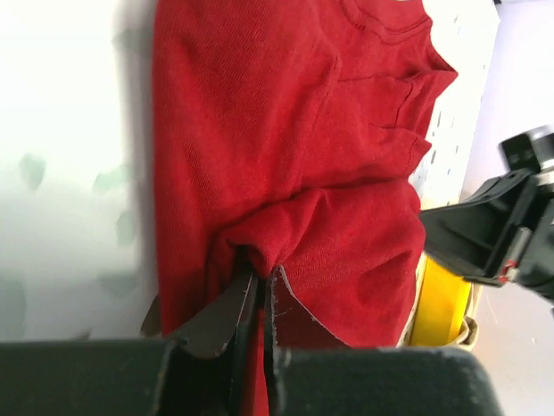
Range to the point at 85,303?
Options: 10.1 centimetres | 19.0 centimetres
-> 10.1 centimetres
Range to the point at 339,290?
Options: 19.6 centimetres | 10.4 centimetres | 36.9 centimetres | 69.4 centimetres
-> 19.6 centimetres
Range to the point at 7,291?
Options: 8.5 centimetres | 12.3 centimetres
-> 8.5 centimetres
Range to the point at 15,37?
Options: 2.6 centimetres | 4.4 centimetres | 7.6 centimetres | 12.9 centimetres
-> 7.6 centimetres
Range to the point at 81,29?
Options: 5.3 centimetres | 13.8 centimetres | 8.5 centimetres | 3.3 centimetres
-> 8.5 centimetres
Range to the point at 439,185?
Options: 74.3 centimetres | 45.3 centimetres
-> 45.3 centimetres
